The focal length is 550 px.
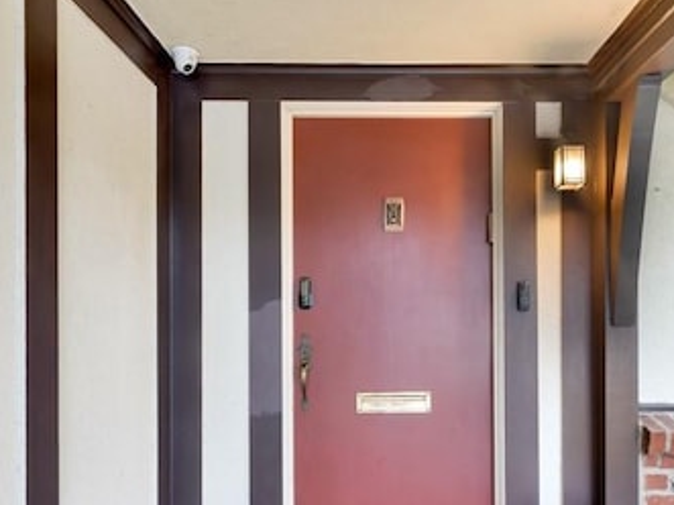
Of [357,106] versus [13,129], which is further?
[357,106]

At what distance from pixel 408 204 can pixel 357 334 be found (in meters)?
0.58

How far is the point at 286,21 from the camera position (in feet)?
6.21

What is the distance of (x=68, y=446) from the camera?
1.52 metres

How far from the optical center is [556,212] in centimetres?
216

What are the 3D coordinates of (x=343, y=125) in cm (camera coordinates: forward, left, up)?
(233, -4, 52)

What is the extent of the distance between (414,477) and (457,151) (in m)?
1.37

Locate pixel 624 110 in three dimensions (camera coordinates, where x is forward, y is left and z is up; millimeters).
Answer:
(1903, -1026, 499)

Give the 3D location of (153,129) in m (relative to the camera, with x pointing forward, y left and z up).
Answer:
(2.13, 0.66, 0.44)

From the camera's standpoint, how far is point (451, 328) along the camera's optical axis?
224 cm

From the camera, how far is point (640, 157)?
6.10 ft

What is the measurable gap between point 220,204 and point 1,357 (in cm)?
111

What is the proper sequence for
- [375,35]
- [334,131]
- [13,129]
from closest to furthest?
[13,129] < [375,35] < [334,131]

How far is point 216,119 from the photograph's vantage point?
229 cm

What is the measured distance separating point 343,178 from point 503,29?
0.83 meters

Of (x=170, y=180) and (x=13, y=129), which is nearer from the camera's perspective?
(x=13, y=129)

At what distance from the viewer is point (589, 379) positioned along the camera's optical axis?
207 cm

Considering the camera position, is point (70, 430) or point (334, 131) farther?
point (334, 131)

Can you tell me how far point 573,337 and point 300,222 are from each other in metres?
1.20

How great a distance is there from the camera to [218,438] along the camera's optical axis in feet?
7.12

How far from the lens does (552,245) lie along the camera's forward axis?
7.04ft

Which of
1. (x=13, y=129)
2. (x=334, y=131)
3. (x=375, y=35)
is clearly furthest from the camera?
(x=334, y=131)

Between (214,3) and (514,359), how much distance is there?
164 centimetres
